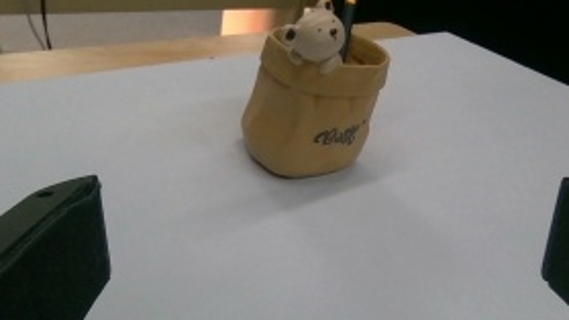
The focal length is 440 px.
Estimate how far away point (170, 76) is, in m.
0.371
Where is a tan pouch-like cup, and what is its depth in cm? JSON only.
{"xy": [306, 115], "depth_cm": 25.5}
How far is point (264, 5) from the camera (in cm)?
183.2
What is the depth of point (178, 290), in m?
0.200
